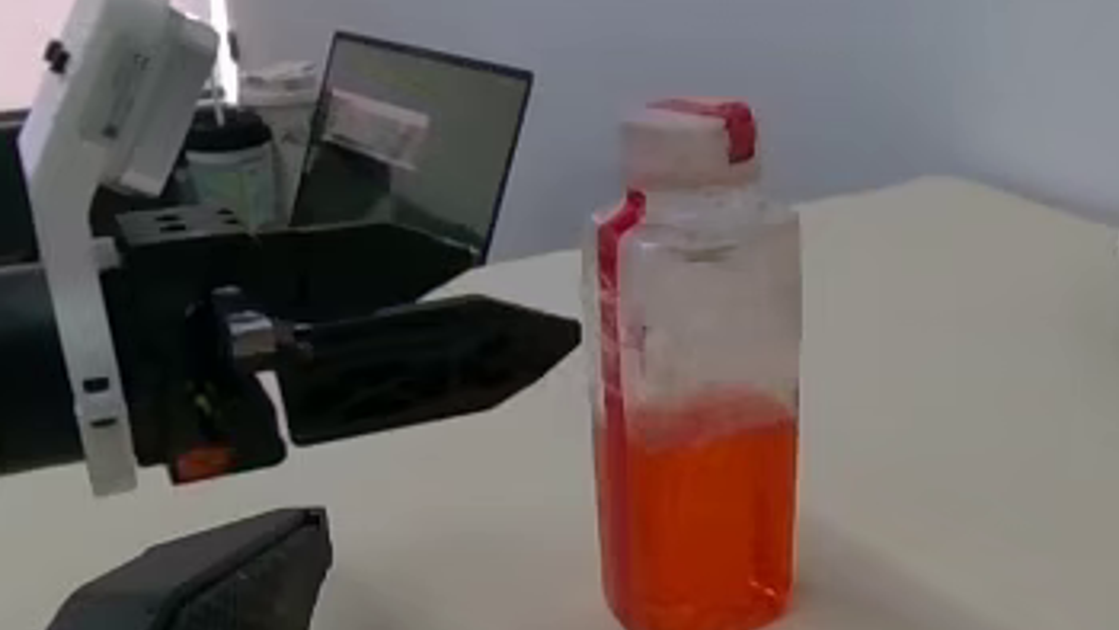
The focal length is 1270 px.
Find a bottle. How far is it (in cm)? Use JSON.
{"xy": [692, 270], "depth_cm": 34.9}
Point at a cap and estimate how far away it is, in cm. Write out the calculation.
Location: (685, 142)
Edge pixels: (626, 147), (757, 140)
Span in pixels = √((757 − 626)² + (147 − 140)²) = 131 px
Actual span ≈ 3.7 cm
Distance = focal length × actual span ÷ span in pixels = 1270 × 3.7 ÷ 131 = 35.9 cm
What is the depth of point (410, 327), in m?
0.31
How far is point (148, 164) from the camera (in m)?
0.29
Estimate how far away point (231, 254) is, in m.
0.31
